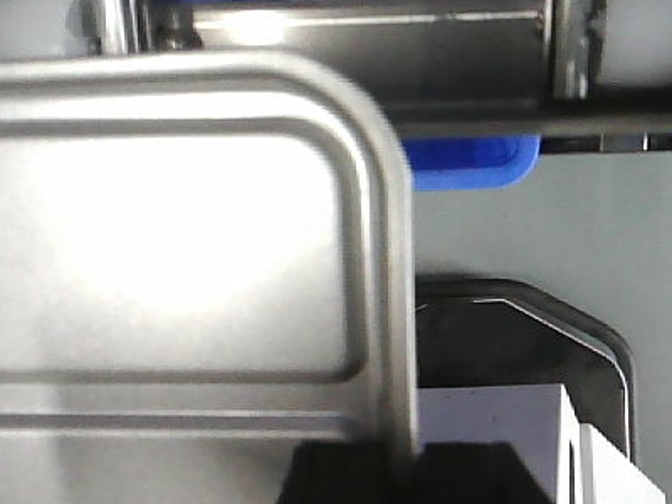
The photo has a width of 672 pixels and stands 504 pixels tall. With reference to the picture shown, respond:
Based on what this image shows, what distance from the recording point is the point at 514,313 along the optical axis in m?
0.924

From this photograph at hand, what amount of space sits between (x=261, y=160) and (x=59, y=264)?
0.102 feet

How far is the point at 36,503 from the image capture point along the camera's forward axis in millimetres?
125

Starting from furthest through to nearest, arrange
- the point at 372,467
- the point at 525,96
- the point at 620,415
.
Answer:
1. the point at 620,415
2. the point at 525,96
3. the point at 372,467

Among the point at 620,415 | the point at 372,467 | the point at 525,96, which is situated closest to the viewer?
the point at 372,467

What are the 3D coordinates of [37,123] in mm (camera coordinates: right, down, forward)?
(-37, -16, 108)

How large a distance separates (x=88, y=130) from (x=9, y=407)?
0.042 metres

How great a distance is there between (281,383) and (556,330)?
83.6cm

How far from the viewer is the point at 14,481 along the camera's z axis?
12.4cm

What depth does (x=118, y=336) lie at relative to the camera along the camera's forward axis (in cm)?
11.4

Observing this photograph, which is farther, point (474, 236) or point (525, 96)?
point (474, 236)

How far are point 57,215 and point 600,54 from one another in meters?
0.104

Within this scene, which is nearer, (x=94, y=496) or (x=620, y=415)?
(x=94, y=496)

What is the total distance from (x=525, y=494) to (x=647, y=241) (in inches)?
32.75

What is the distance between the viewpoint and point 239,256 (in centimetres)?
10.8

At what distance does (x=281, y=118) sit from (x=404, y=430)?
4.5cm

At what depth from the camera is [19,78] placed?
4.55 inches

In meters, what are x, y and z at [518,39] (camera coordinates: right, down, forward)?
(0.036, -0.042, 0.162)

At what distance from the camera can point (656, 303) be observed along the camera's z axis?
871mm

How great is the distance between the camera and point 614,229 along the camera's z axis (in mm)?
878

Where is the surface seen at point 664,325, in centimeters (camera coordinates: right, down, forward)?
(35.7, 8.0, 87.9)

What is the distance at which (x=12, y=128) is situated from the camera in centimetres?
10.9
